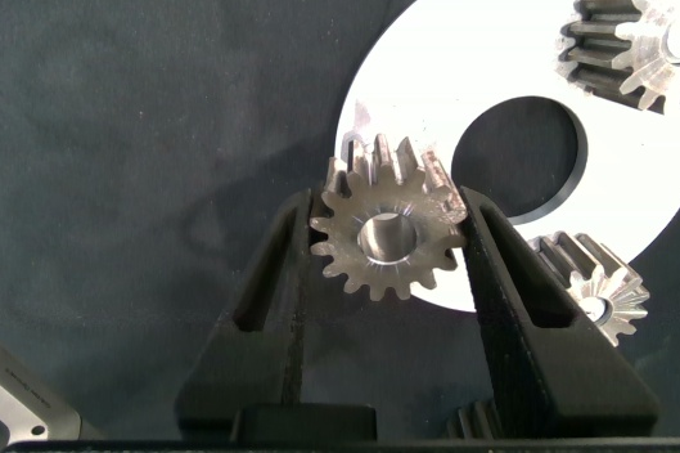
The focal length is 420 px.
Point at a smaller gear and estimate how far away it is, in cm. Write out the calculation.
Location: (386, 242)
Endpoints: (322, 197), (461, 245)
Size in the image = √((461 − 322)² + (245 − 197)²) = 147 px
Physical size ≈ 3.8 cm
Depth = focal length × physical size ÷ size in the image = 420 × 3.8 ÷ 147 = 10.9 cm
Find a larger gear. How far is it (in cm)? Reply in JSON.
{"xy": [654, 41], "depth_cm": 11.0}
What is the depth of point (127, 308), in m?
0.195
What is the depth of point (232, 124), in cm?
15.6
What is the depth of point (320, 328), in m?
0.199
